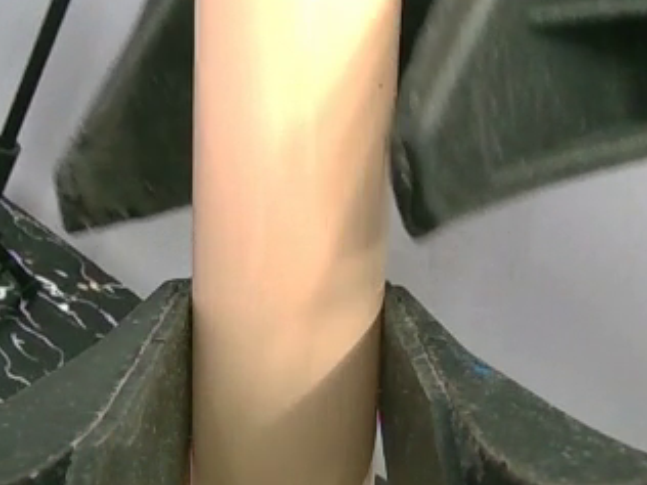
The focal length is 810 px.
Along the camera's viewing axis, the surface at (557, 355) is 63.6 cm out.
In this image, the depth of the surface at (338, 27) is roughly 11.6 cm.
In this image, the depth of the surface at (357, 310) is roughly 12.9 cm.
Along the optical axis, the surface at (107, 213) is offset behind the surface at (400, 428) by 3.0 cm.
